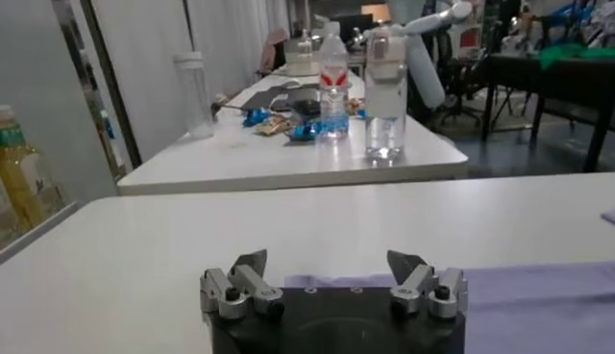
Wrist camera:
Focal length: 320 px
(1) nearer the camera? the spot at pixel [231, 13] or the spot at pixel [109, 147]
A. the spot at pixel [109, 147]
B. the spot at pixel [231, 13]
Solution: A.
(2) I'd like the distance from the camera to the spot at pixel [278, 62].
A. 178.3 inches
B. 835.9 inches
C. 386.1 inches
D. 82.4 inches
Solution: A.
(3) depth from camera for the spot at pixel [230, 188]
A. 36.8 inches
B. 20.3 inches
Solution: B.
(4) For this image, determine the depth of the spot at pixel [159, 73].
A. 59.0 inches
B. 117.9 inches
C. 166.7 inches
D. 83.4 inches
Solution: D.
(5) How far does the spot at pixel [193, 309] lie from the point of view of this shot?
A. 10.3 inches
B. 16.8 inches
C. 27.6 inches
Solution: A.
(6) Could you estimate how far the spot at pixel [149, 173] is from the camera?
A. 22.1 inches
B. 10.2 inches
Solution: A.
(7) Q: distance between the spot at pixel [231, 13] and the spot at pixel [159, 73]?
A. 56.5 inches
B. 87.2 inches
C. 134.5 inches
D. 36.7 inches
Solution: B.
